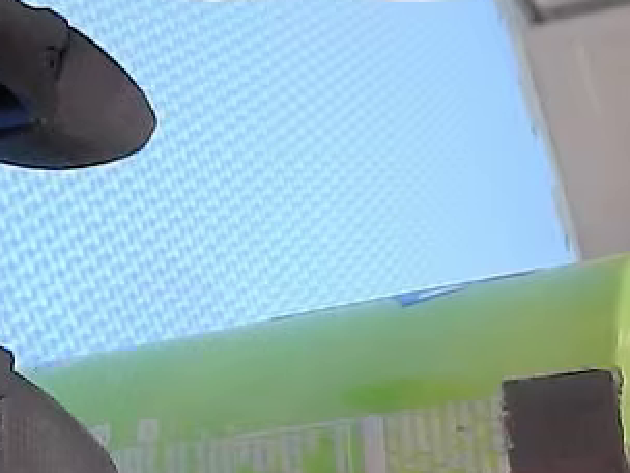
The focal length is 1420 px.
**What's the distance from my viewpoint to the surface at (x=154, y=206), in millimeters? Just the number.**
341

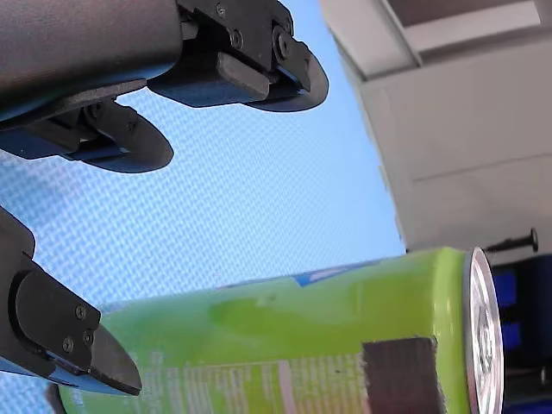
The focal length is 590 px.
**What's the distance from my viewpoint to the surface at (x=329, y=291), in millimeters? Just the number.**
143

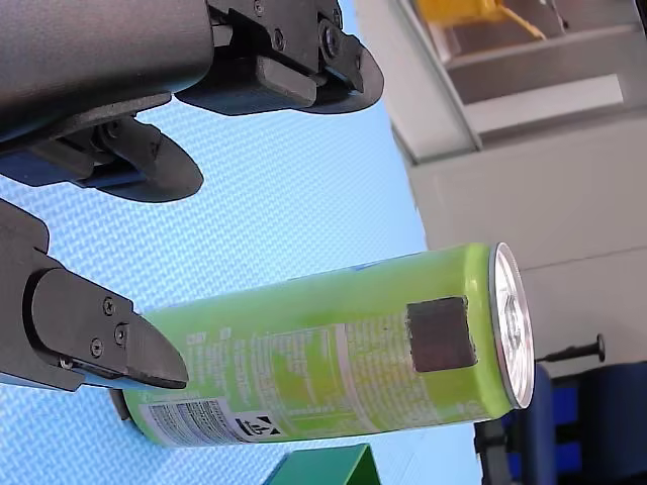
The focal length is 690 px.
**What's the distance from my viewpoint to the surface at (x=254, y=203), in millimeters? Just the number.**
362

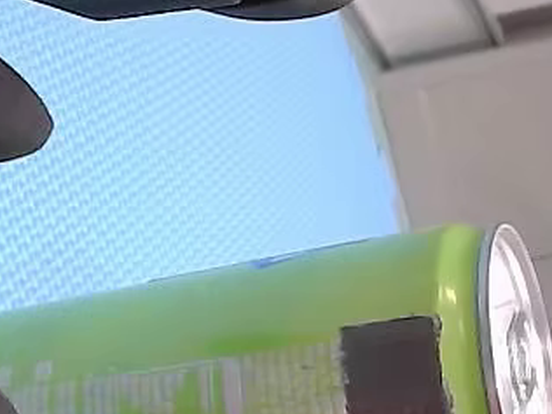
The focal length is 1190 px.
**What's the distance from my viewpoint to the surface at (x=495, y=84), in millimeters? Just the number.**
2457

